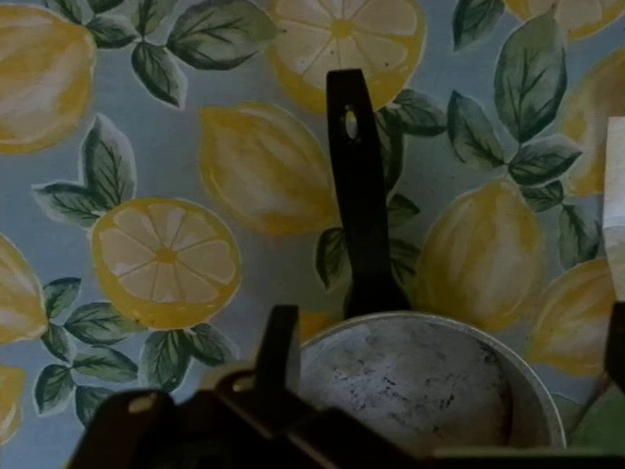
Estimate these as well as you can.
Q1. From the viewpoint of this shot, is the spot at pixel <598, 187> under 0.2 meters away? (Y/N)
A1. N.

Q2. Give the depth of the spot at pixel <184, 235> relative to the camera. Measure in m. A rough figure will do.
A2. 0.31

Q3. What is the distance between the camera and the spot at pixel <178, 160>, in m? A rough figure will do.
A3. 0.30

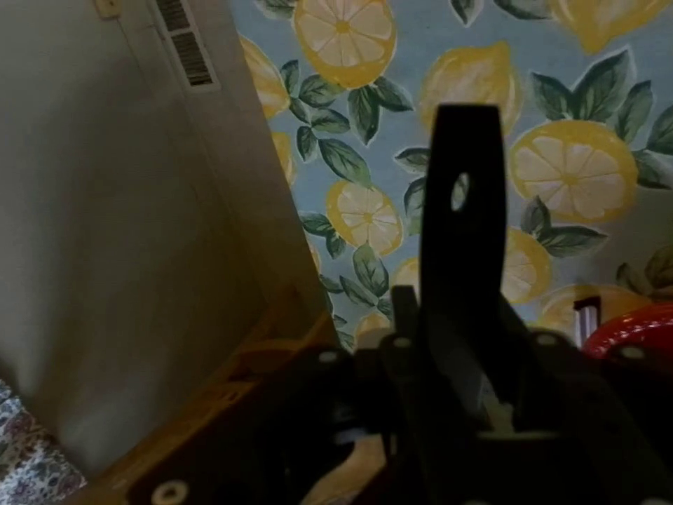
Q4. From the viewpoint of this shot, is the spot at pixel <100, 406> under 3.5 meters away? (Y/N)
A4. Y.

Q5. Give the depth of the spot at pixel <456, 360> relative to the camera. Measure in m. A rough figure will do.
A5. 0.14

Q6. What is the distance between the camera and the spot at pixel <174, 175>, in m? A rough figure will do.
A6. 1.81

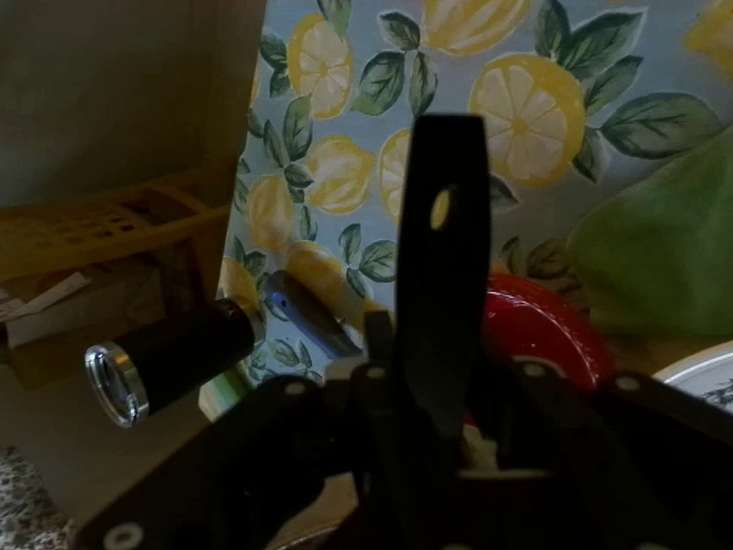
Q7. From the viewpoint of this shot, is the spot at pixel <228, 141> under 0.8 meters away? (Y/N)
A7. N.

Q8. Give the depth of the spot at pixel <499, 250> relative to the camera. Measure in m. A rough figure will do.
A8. 0.41

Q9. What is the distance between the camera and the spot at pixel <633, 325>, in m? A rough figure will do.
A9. 0.36

